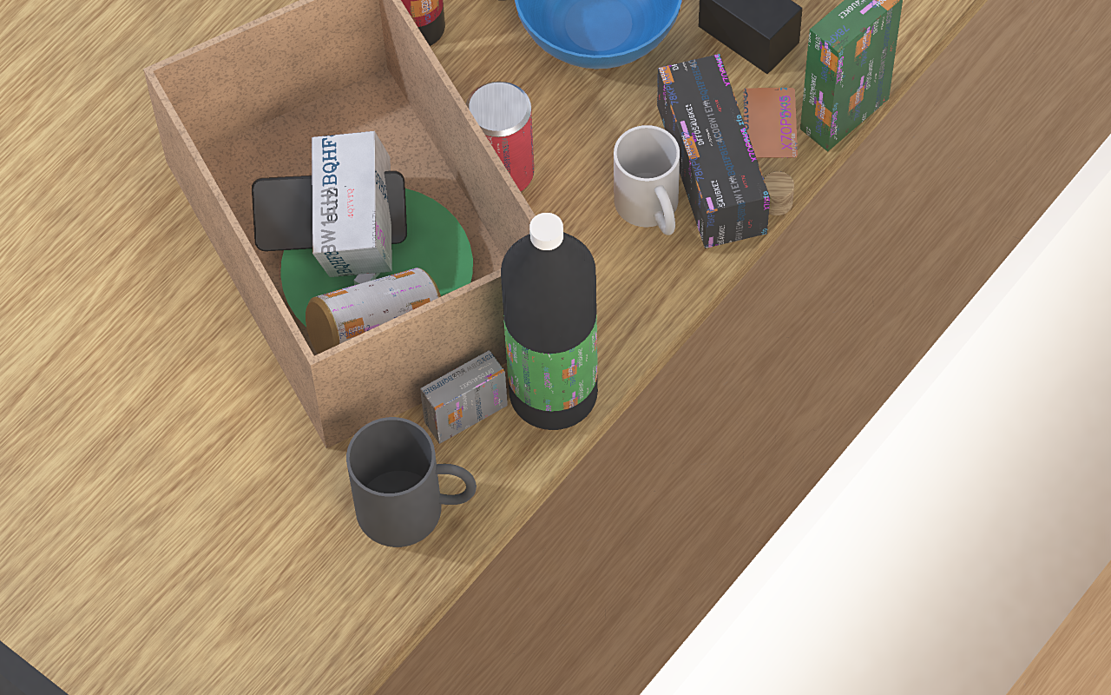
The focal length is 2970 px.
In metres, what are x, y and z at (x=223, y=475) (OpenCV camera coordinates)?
(-0.324, 0.125, 2.903)

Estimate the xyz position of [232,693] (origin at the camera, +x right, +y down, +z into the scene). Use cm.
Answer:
(-30.4, 32.5, 279.2)

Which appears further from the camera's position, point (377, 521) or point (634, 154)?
point (634, 154)

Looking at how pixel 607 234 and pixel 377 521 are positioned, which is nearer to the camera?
pixel 377 521

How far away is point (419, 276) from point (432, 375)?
0.323 ft

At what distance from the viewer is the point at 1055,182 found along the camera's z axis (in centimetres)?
413.7

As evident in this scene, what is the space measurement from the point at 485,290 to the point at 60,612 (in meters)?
0.51

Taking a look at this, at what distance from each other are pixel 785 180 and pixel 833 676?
0.53 meters

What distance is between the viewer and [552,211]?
9.983 feet

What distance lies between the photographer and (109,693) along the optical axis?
2794 millimetres

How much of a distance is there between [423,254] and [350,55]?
23.2 cm

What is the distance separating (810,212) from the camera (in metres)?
4.12

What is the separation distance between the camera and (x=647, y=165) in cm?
304.6

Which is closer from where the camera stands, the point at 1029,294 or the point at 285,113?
the point at 1029,294

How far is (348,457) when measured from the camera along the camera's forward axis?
109.69 inches

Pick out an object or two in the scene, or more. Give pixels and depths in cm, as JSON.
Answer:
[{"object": "box", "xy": [463, 396], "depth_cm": 286.4}, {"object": "can", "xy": [506, 127], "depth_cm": 294.8}]

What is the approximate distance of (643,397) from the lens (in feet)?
13.08

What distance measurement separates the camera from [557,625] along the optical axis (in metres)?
3.83
